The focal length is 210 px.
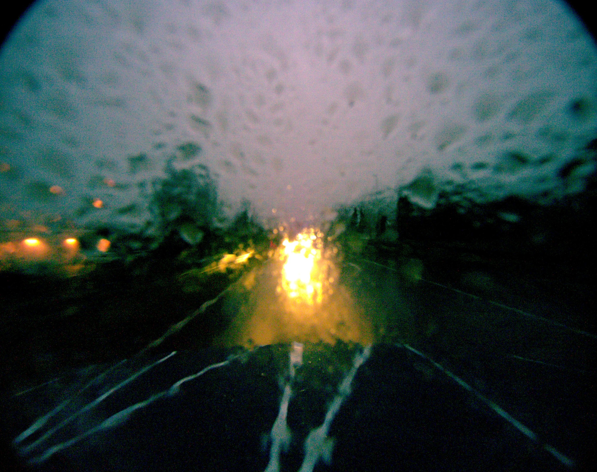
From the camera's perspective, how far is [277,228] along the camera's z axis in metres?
48.0

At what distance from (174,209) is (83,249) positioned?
34.9 meters

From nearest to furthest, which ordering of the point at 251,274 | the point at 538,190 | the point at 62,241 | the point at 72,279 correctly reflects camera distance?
the point at 251,274 → the point at 72,279 → the point at 62,241 → the point at 538,190

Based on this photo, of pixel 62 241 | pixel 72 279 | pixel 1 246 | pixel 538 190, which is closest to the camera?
pixel 72 279

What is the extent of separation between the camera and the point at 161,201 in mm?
10209

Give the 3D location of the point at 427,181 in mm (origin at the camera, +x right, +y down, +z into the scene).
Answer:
(10808, -4744, 17697)

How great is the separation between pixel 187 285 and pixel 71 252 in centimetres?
3925

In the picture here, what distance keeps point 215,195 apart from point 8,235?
30264 mm

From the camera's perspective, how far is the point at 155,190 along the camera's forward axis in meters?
10.8

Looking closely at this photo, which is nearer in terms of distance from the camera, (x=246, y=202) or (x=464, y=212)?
(x=246, y=202)

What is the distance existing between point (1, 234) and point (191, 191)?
29.5 meters

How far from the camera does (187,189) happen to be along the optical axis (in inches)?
432

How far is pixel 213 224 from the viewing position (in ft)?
42.7

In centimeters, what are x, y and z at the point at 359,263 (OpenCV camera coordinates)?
(361, 147, 1256)

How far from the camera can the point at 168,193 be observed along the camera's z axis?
36.8 feet

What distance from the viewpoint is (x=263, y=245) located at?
185 ft

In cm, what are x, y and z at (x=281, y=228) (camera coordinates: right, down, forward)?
(-418, -234, 4846)

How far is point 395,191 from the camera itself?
55.4m

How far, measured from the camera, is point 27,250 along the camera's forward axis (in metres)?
25.1

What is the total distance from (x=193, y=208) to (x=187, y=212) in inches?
50.9

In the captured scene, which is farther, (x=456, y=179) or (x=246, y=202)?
(x=456, y=179)

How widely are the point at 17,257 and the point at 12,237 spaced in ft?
7.30
